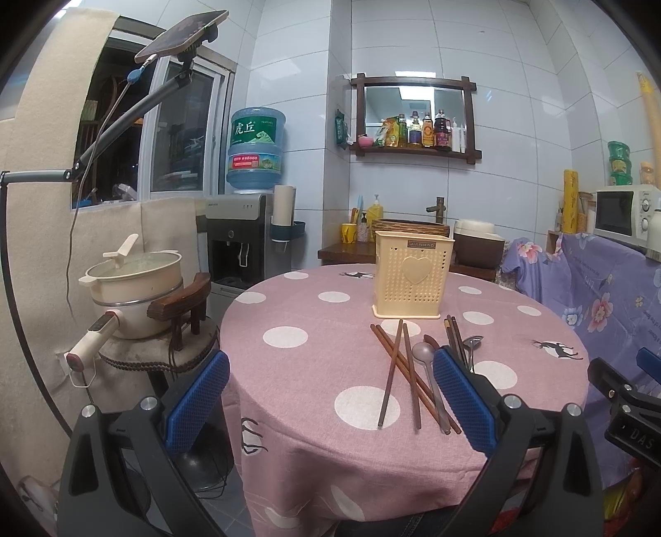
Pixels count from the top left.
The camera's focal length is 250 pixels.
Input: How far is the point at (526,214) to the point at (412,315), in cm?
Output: approx. 128.8 cm
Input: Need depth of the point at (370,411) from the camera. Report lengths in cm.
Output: approx. 23.8 cm
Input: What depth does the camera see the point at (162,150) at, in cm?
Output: approx. 81.9 cm
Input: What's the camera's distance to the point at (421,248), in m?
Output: approx. 0.423 m
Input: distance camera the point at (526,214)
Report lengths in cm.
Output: approx. 114.0 cm
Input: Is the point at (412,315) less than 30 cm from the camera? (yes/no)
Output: no
